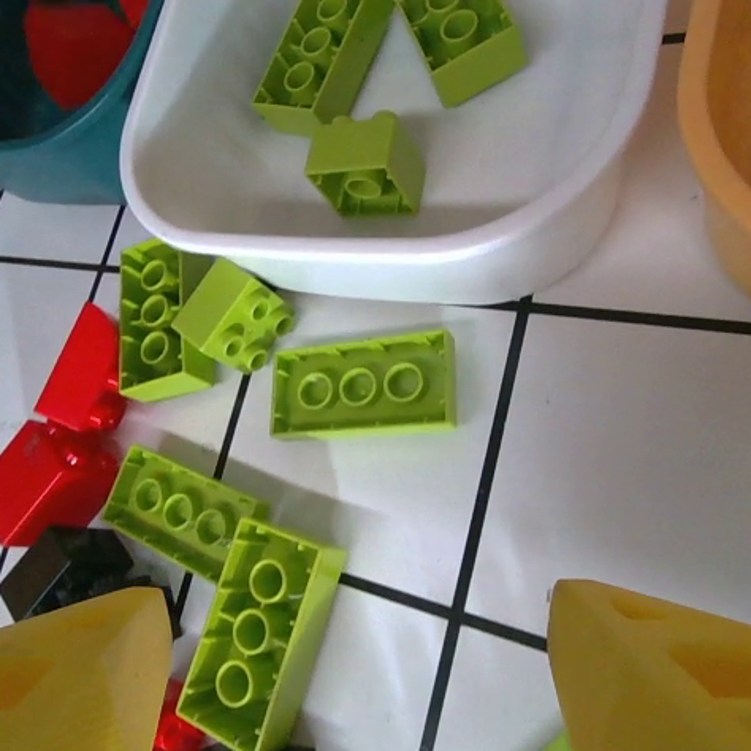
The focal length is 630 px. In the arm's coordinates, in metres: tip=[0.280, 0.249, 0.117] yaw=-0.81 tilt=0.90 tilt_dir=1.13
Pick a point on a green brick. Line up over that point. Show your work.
Green brick: pixel (252, 666)
Going straight down, the gripper lands at: (503, 615)
Error right in the picture ≈ -0.072 m
Error up in the picture ≈ -0.013 m
Picture right, in the arm's axes = (cos(yaw), sin(yaw)) = (cos(-0.81), sin(-0.81)) = (0.689, -0.724)
Picture up, in the arm's axes = (-sin(yaw), cos(yaw)) = (0.724, 0.689)
Move = error right * picture right + error up * picture up = -0.072 * (0.689, -0.724) + (-0.013) * (0.724, 0.689) = (-0.059, 0.043) m
Goal = tip + move = (0.280, 0.249) + (-0.059, 0.043) = (0.221, 0.292) m
Distance to move = sqrt((-0.059)^2 + 0.043^2) = 0.073 m
Lined up already (within 0.02 m)? 0.073 >= 0.02, so no
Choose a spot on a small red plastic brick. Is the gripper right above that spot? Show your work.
Small red plastic brick: pixel (83, 400)
Going straight down, the gripper lands at: (503, 615)
Error right in the picture ≈ -0.144 m
Error up in the picture ≈ 0.081 m
Picture right, in the arm's axes = (cos(yaw), sin(yaw)) = (cos(-0.81), sin(-0.81)) = (0.689, -0.724)
Picture up, in the arm's axes = (-sin(yaw), cos(yaw)) = (0.724, 0.689)
Move = error right * picture right + error up * picture up = -0.144 * (0.689, -0.724) + 0.081 * (0.724, 0.689) = (-0.041, 0.160) m
Goal = tip + move = (0.280, 0.249) + (-0.041, 0.160) = (0.239, 0.409) m
Distance to move = sqrt((-0.041)^2 + 0.160^2) = 0.165 m
Lined up (within 0.02 m)? 0.165 >= 0.02, so no
